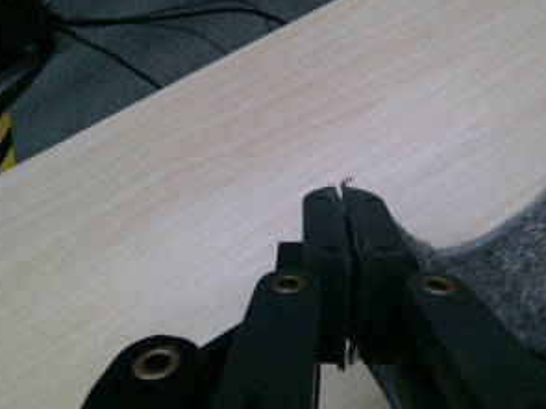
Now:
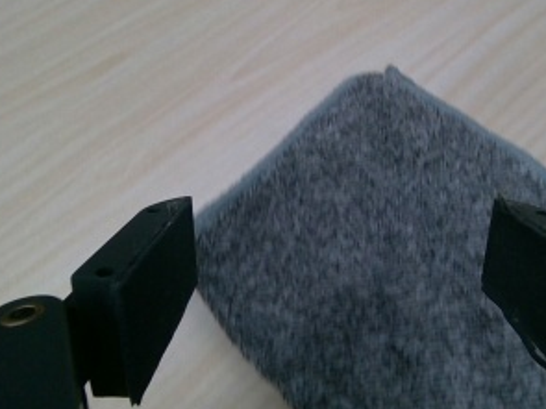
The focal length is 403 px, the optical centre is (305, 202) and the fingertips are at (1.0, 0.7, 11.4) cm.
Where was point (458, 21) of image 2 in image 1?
out of view
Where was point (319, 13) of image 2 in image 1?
[537, 83]
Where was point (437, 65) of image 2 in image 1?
out of view
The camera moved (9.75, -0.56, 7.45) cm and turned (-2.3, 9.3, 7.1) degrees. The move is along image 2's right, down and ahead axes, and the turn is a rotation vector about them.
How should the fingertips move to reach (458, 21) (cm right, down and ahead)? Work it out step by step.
Match in image 1: out of view, so can't triangulate
Depth by eye: about 21.8 cm
Right of the camera = (x - centre x) * depth / focal length = (458 - 305) * 21.8 / 403 = 8.3 cm
Down from the camera = (y - centre y) * depth / focal length = (21 - 202) * 21.8 / 403 = -9.8 cm
Offset = (right, down, depth) - fingertips = (8.3, -9.8, 21.8) - (1.0, 0.7, 11.4) = (7.3, -10.5, 10.4) cm
Between the fingers? no
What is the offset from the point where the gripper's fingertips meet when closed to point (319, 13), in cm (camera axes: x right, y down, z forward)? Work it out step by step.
Match in image 1: (537, 83)
Lens distortion: small
Corrected for the turn = (537, 83) rotated by (2.3, -9.3, -7.1) degrees = (443, 52)
Parallax in x = 443 - 319 = 124 px
Pixels from centre = 443 - 305 = 138 px
Depth = (focal length * move right - pixels from centre * move ahead) / parallax = (403 * 9.75 - 138 * 7.45) / 124 = (3929.25 - 1028.1) / 124 = 2901.15 / 124 = 23.4 cm
Right of the camera = (x - centre x) * depth / focal length = (319 - 305) * 23.4 / 403 = 0.8 cm
Down from the camera = (y - centre y) * depth / focal length = (13 - 202) * 23.4 / 403 = -11.0 cm
Offset = (right, down, depth) - fingertips = (0.8, -11.0, 23.4) - (1.0, 0.7, 11.4) = (-0.2, -11.7, 12.0) cm
Between the fingers? no
